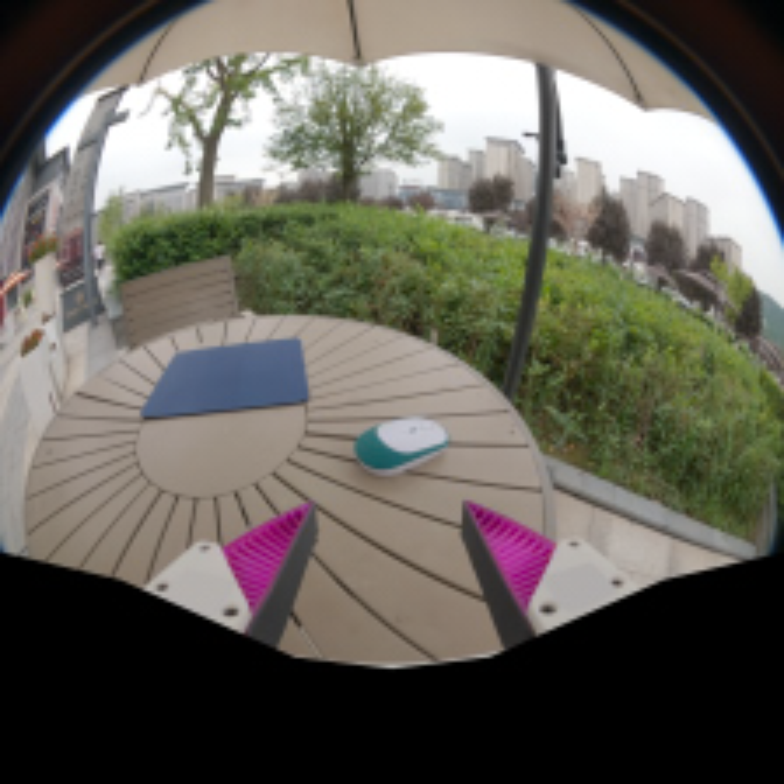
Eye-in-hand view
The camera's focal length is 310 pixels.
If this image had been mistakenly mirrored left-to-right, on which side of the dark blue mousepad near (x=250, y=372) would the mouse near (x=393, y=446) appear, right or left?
left
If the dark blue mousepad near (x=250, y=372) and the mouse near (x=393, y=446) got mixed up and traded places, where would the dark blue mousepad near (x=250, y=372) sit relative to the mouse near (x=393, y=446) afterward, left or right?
right
